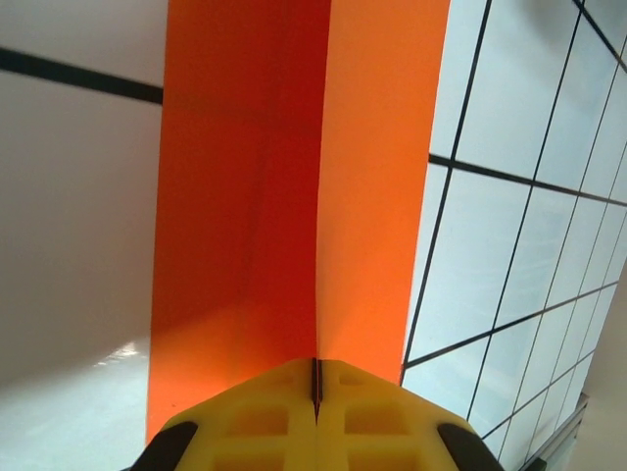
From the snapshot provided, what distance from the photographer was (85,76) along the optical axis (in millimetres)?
77

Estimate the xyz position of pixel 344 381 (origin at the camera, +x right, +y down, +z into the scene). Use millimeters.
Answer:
(7, 29, 79)

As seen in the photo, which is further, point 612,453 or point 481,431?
point 612,453

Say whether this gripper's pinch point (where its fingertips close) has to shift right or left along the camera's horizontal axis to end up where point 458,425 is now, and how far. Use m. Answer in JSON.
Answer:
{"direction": "right", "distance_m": 0.023}

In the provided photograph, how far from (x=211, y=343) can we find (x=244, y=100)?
0.07 m

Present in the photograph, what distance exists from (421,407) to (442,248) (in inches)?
5.05

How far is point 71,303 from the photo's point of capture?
0.09 m

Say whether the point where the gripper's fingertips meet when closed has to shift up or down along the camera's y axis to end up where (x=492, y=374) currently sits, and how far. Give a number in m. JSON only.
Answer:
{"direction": "down", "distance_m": 0.066}

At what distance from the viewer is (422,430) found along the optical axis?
0.06 metres

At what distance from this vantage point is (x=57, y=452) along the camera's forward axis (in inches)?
3.62

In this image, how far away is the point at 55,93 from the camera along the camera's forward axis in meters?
0.07

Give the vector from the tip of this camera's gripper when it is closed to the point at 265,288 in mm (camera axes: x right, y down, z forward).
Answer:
(-15, -19, 22)

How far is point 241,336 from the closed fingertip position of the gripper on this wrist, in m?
0.03

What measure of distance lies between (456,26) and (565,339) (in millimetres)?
379

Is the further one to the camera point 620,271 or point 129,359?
point 620,271

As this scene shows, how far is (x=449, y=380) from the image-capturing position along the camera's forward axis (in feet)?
0.76

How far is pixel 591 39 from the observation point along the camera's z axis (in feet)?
0.79

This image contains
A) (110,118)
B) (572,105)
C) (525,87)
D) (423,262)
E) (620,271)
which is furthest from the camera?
(620,271)

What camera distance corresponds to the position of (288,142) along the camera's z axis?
0.11 meters

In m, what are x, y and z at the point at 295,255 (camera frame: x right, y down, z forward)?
(-0.005, 0.005, 0.119)

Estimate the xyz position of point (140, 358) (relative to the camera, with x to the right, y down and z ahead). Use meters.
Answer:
(-0.044, 0.031, 0.100)

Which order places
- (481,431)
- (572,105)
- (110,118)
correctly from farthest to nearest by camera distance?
(481,431) → (572,105) → (110,118)

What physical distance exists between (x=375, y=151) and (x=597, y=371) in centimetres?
66.4

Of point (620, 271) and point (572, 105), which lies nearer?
point (572, 105)

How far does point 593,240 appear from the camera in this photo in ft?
1.23

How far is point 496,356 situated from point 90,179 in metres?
0.28

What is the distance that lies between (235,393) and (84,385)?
0.04 m
